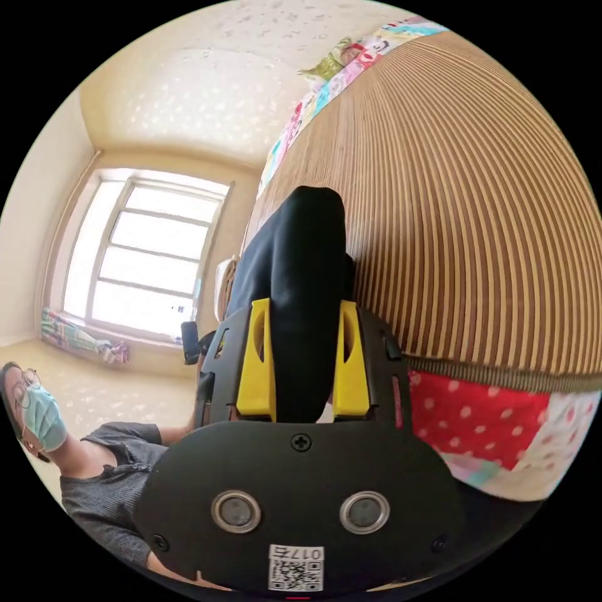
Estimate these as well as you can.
**In three-dimensional space, how far apart are the spot at pixel (381,270) and the spot at pixel (221,180)? Roughly is fine. Tell me briefly.**
They're about 1.99 m apart.

**Camera distance of the spot at pixel (200,264)? Roughly is fine. Tell me briefly.**
Looks like 1.50 m.

**Report the depth value at the spot at pixel (431,212). Roughly is fine. Tell me briefly.**
0.11 m or so.

